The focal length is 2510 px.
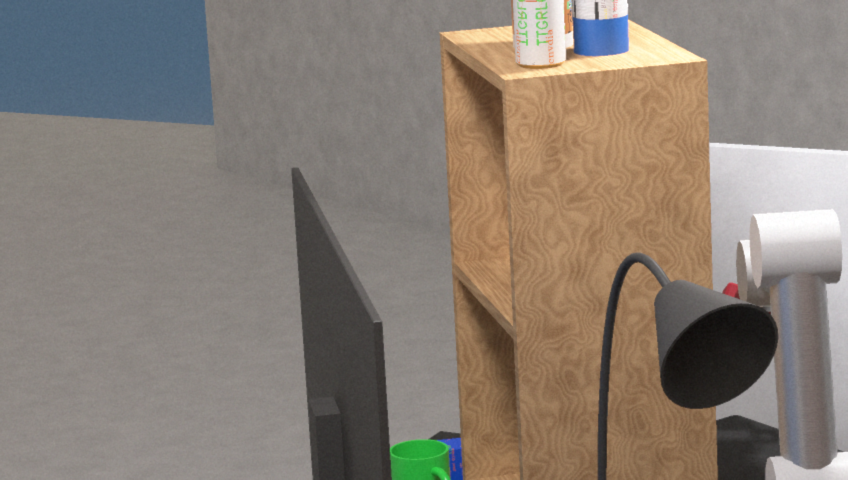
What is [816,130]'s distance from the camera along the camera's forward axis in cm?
575.1

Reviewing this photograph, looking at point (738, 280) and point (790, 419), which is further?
point (738, 280)

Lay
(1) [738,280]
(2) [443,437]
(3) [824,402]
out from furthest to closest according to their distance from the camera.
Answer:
(2) [443,437], (1) [738,280], (3) [824,402]

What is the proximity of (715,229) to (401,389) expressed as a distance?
2393mm

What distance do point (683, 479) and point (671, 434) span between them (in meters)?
0.06

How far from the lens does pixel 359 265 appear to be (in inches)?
263.84

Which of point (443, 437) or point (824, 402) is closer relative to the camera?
point (824, 402)

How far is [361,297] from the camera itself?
7.251 feet

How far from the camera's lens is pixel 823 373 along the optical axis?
260.7cm

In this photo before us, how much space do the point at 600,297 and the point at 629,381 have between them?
10.2cm

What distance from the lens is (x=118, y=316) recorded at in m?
6.35

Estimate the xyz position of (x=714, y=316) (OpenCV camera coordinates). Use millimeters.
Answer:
(264, 70, 2279)

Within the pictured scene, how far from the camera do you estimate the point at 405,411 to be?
550.5 cm

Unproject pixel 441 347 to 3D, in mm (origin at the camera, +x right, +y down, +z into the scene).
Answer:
(42, 255, 5949)

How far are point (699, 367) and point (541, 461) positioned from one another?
1.527 ft

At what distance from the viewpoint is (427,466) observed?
287.4cm

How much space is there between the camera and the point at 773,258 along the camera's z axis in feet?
8.52

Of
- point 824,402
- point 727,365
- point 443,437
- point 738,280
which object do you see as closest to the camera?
point 727,365

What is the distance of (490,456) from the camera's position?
3005 millimetres

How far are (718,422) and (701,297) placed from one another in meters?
1.01

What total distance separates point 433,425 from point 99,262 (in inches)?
69.40

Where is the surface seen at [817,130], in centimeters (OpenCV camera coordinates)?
(90.2, -25.1, 574.8)

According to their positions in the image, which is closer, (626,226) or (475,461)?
(626,226)
